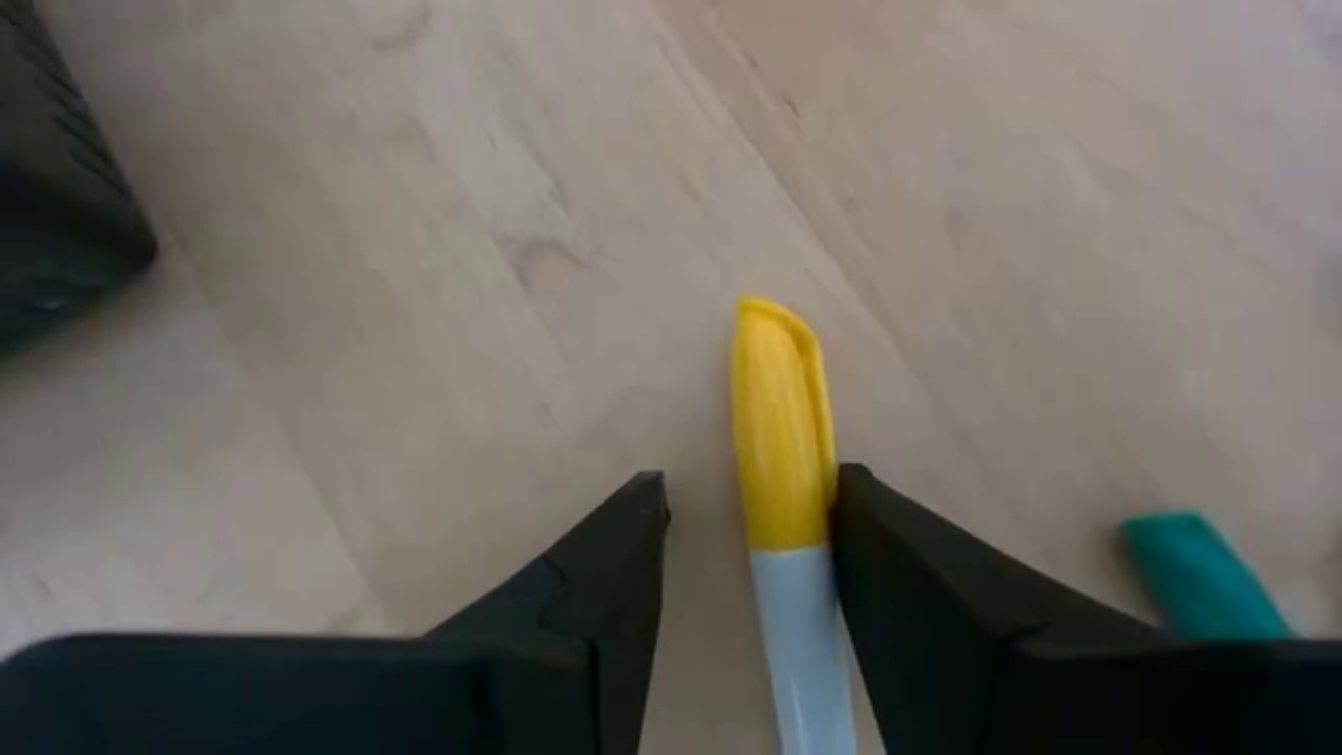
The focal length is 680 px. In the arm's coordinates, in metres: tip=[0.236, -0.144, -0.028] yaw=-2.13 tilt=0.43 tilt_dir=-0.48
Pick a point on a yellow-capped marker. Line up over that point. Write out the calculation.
Yellow-capped marker: at (781, 454)
Spot straight below the gripper: (740, 495)
Offset right in the image: about 0.005 m
Offset up in the image: about 0.008 m
Image right, in the arm's axes = (cos(yaw), sin(yaw)) = (cos(-2.13), sin(-2.13)) = (-0.531, -0.848)
Image up, in the arm's axes = (-sin(yaw), cos(yaw)) = (0.848, -0.531)
Move = offset right * image right + offset up * image up = 0.005 * (-0.531, -0.848) + 0.008 * (0.848, -0.531) = (0.004, -0.008) m
New position = tip + move = (0.236, -0.144) + (0.004, -0.008) = (0.240, -0.152) m
Distance to move = sqrt(0.004^2 + (-0.008)^2) = 0.009 m
Lined up already (within 0.02 m)? 0.009 < 0.02, so yes
